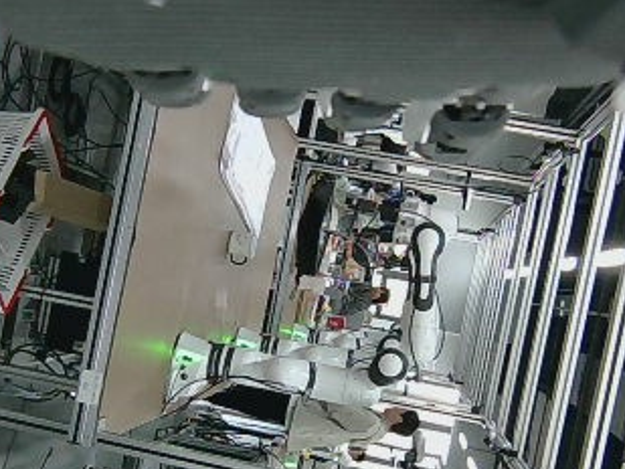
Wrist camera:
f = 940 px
> How far does the camera sit from the spot at pixel column 241, row 29?
[a] 11 centimetres
[b] 8 centimetres
[a] 11 centimetres
> Between the spot at pixel column 468, row 27 and the spot at pixel column 425, row 112, what's the distance?
[a] 26 centimetres
[b] 15 centimetres
[c] 46 centimetres
[d] 8 centimetres
[d] 8 centimetres
> What distance is there between the spot at pixel column 613, row 47 and the spot at pixel column 241, row 29?
[a] 10 centimetres
[b] 4 centimetres
[c] 6 centimetres
[b] 4 centimetres
> depth from camera for the spot at pixel column 468, row 27
[a] 5 centimetres
[b] 11 centimetres
[b] 11 centimetres
> What's the depth to the spot at pixel column 268, row 7?
[a] 4 centimetres
[b] 11 centimetres
[c] 6 centimetres
[d] 2 centimetres
[b] 11 centimetres
> In this picture, how far from the camera is the spot at pixel column 425, row 112?
[a] 19 centimetres
[b] 11 centimetres
[c] 4 centimetres
[d] 6 centimetres
[a] 19 centimetres
> Depth estimate for the spot at pixel column 344, row 59, please.
[a] 17 centimetres
[b] 12 centimetres
[c] 8 centimetres
[d] 24 centimetres
[b] 12 centimetres
> How far is the spot at pixel column 613, row 47 from me, looking through this camera?
[a] 37 centimetres
[b] 10 centimetres
[c] 19 centimetres
[b] 10 centimetres
